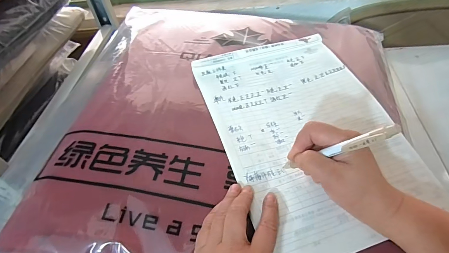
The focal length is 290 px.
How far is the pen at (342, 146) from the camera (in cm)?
26.9
